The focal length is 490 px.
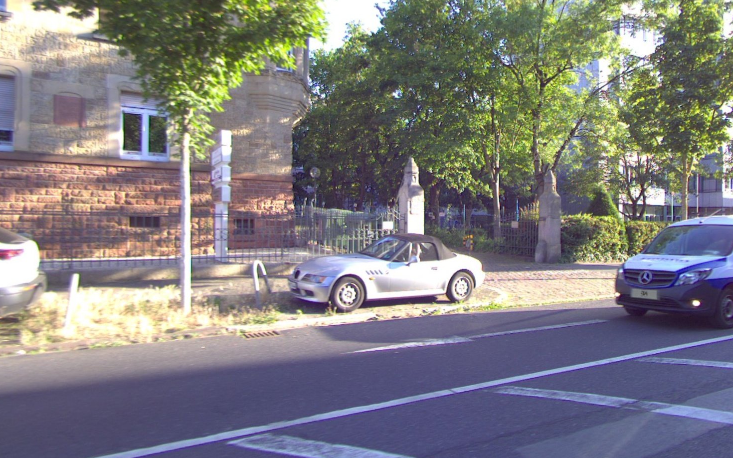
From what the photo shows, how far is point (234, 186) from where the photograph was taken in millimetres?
18403

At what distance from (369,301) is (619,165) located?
41.1m

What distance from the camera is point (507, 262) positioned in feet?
52.3

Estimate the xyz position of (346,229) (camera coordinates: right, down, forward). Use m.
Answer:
(-0.58, 0.03, 15.50)

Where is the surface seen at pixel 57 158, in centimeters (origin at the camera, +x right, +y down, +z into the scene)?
(-847, -187, 1444)

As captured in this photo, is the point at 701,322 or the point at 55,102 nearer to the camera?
the point at 701,322

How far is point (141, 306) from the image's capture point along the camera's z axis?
7.93 metres

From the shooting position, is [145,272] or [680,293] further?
[145,272]

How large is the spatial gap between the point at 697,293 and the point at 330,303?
6.03m

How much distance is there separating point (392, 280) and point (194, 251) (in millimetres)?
8017

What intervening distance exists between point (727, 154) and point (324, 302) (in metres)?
42.3

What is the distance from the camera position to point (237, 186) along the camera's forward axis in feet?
60.4

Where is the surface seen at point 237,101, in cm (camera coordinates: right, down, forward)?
(-468, -449, 1841)

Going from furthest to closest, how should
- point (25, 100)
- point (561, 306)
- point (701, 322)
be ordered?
1. point (25, 100)
2. point (561, 306)
3. point (701, 322)

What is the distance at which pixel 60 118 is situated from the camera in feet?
47.3

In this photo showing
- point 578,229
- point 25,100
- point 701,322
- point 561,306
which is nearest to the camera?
point 701,322

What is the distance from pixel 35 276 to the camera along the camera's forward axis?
741 centimetres

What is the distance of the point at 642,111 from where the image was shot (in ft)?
48.0

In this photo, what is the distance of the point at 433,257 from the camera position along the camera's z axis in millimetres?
9407

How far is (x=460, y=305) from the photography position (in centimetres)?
942

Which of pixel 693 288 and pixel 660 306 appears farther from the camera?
pixel 660 306

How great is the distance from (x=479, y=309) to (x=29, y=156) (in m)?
12.7

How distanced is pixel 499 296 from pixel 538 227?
27.0ft
